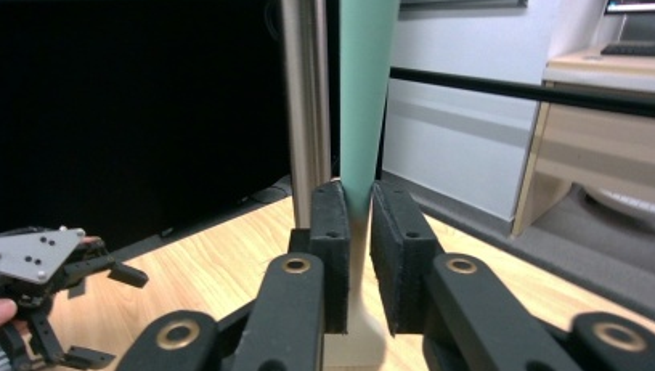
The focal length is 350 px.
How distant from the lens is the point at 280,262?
2.72 inches

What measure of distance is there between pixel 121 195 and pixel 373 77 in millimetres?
1072

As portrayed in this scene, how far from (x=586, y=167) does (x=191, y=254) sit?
1343 millimetres

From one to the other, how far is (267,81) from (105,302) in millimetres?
879

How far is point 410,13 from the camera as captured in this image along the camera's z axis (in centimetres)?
154.3

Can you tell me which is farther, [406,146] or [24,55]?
[406,146]

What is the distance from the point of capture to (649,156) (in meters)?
1.096

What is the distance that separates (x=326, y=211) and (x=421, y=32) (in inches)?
64.85

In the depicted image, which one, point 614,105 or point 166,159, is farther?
point 166,159

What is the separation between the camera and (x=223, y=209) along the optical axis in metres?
1.231

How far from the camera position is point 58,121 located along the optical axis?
813 mm

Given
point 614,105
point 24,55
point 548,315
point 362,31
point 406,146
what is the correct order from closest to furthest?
point 362,31 < point 548,315 < point 24,55 < point 614,105 < point 406,146

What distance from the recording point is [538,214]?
157.3 cm

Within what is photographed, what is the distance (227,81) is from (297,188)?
101.3cm

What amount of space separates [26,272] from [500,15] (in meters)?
1.485

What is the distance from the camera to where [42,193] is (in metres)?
0.842

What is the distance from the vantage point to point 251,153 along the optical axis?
122.3 cm

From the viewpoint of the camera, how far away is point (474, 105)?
1.456m

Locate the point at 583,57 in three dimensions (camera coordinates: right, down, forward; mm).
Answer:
(894, -448, 1215)

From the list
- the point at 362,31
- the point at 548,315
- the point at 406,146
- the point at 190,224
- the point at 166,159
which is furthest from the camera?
the point at 406,146

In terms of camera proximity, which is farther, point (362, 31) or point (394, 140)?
point (394, 140)

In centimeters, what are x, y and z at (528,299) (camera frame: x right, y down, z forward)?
(25.5, 14.5, 43.8)

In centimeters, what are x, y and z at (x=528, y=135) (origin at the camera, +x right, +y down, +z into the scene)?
(76.9, -19.0, 132.8)
